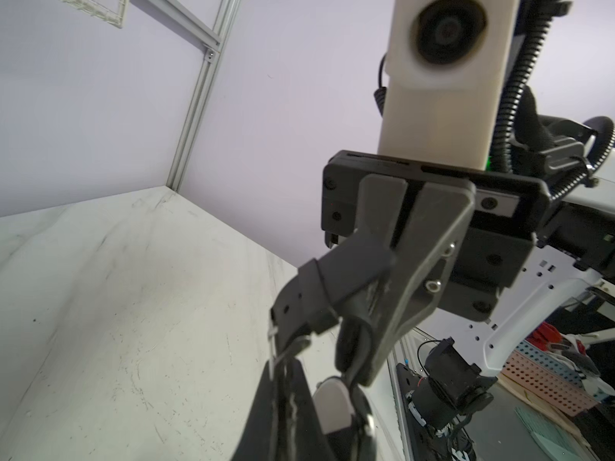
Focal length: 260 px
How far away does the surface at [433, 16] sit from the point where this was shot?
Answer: The range from the camera to the surface at [433, 16] is 91 millimeters.
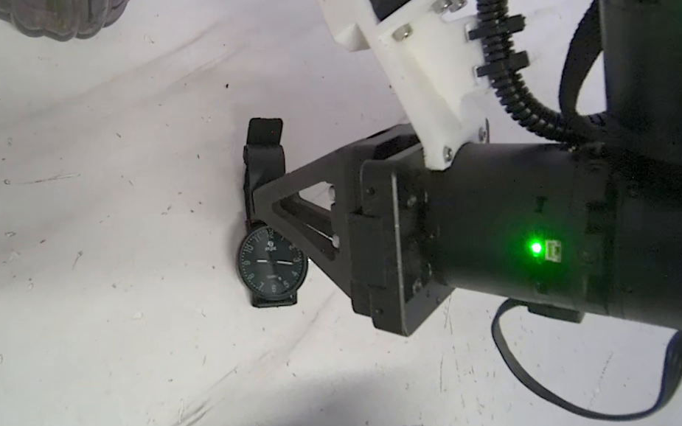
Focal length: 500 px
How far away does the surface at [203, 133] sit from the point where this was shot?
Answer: The range from the camera to the surface at [203, 133] is 298 millimeters.
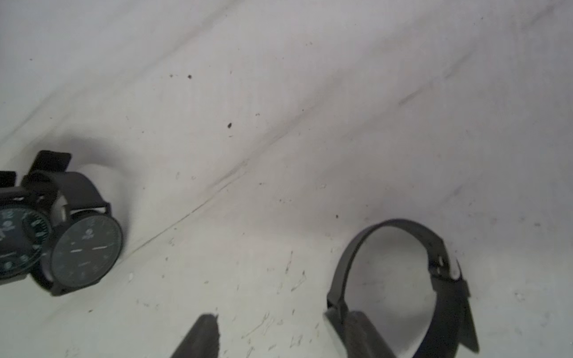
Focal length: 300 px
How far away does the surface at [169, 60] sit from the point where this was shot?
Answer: The range from the camera to the surface at [169, 60] is 197 millimeters.
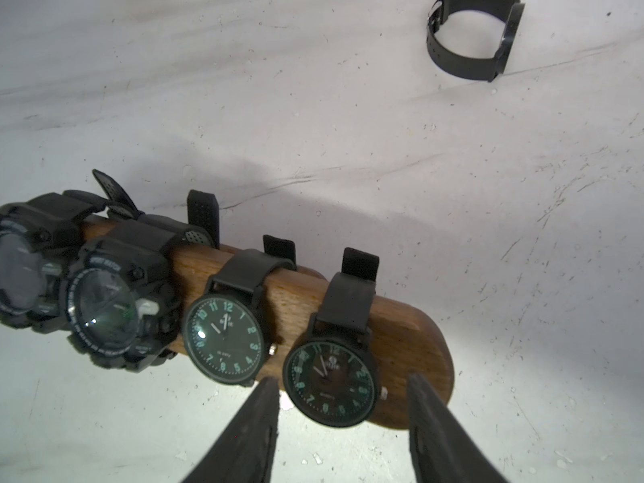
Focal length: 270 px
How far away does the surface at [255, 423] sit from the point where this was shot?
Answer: The range from the camera to the surface at [255, 423] is 75 millimeters.
